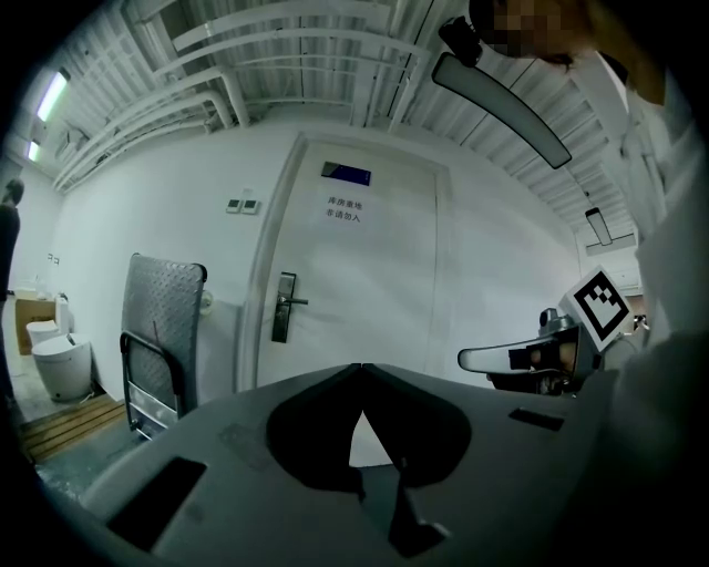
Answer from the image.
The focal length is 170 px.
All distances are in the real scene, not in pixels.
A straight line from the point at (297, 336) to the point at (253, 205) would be 746mm long.
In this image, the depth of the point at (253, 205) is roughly 797mm.
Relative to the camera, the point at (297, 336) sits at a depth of 743mm.
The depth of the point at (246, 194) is 800mm.
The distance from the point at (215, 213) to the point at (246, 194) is 215mm.
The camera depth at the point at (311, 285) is 784mm.
